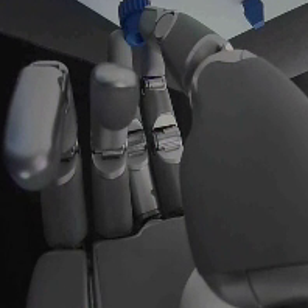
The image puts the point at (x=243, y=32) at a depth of 222 millimetres.
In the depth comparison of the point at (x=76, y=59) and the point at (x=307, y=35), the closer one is the point at (x=76, y=59).
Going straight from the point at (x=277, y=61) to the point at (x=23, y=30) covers 416 millimetres.
